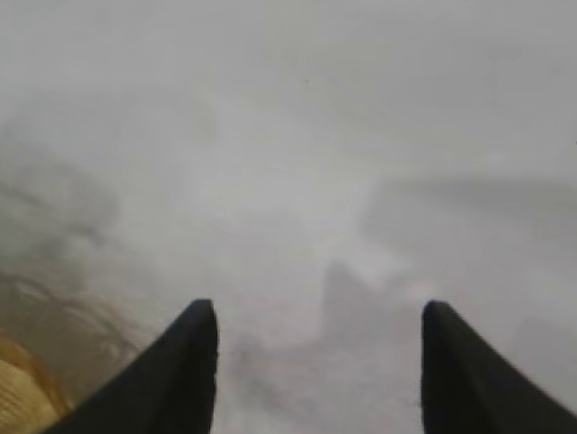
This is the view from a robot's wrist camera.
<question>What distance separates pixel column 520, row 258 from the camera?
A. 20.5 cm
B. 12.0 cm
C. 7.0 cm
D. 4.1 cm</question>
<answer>A</answer>
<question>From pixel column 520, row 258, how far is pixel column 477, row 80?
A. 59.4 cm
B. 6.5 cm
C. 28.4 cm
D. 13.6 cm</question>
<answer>B</answer>
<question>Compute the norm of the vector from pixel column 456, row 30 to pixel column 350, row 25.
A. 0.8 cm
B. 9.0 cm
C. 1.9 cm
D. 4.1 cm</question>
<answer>D</answer>
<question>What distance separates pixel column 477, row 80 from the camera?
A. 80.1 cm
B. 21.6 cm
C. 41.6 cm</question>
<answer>B</answer>
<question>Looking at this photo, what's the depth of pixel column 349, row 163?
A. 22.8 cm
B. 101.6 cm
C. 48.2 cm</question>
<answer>A</answer>
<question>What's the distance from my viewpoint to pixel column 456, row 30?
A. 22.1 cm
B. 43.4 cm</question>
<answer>A</answer>
